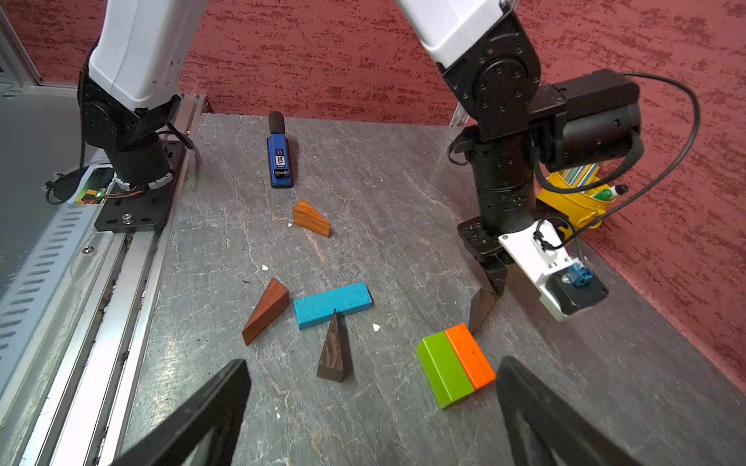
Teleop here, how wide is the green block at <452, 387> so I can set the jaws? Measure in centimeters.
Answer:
about 3.8 cm
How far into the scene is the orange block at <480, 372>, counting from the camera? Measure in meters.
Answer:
about 0.273 m
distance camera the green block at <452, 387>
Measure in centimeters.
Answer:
about 25.9 cm
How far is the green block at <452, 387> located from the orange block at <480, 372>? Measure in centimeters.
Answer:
about 3.7 cm
